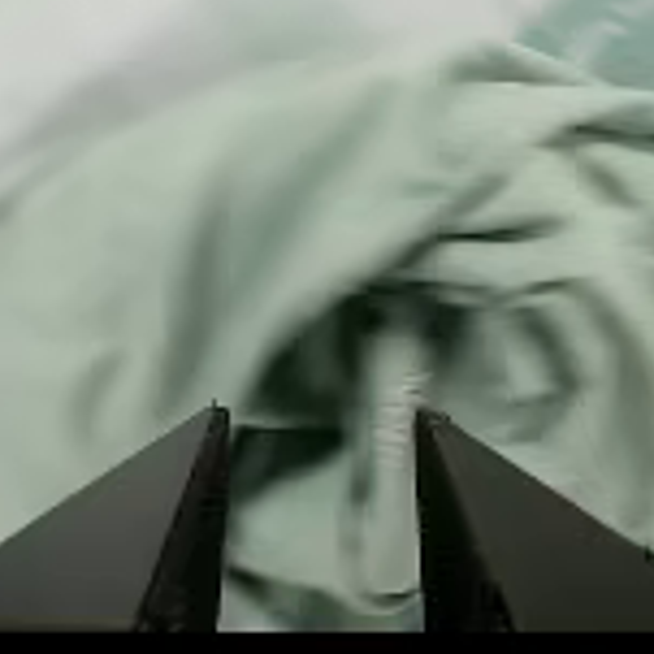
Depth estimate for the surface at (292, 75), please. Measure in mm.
Approx. 353 millimetres
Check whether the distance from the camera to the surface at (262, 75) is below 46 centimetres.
Yep
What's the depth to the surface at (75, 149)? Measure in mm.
Approx. 360 millimetres
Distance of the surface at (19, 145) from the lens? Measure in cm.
Approx. 36.0 centimetres
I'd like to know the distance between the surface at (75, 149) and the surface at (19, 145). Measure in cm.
Approx. 1.9 centimetres
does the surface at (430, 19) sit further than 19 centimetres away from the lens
Yep
